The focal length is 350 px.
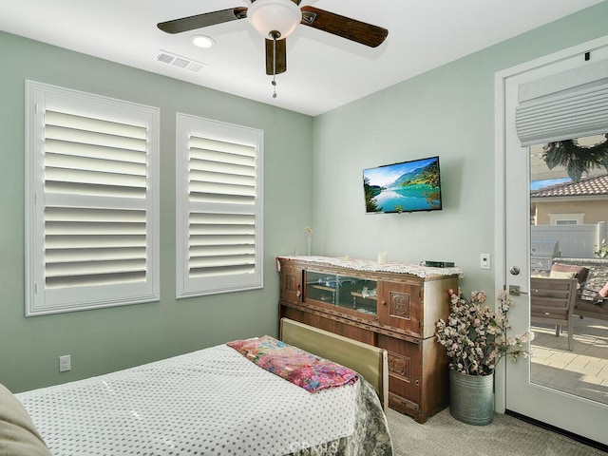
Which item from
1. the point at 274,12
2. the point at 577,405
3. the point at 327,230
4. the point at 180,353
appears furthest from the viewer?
the point at 327,230

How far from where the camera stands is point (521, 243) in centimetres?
261

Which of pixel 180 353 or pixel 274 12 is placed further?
pixel 180 353

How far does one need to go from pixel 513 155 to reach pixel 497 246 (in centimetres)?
70

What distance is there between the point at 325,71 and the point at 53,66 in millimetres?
2216

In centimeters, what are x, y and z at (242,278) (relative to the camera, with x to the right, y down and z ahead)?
(-65, 54, 376)

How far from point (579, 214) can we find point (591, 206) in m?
0.08

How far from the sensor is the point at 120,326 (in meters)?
3.06

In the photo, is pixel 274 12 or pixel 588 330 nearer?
pixel 274 12

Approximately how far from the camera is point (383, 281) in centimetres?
286

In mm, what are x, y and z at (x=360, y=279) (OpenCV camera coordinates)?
(497, 455, 3105)

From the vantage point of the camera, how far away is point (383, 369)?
6.60ft

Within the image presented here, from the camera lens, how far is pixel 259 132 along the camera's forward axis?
12.9 feet

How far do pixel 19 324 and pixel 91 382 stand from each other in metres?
1.27

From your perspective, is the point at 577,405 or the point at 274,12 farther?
the point at 577,405

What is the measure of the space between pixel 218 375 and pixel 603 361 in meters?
2.44

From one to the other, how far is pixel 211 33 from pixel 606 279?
3.19 metres

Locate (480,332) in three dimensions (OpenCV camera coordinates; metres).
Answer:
(1.30, 0.77, 2.62)

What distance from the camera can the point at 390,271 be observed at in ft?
9.06

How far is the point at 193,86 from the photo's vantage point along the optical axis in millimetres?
3490

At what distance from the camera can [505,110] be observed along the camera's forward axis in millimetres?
2695

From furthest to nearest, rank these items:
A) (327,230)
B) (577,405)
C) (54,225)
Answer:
1. (327,230)
2. (54,225)
3. (577,405)

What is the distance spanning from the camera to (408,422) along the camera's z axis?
261 cm
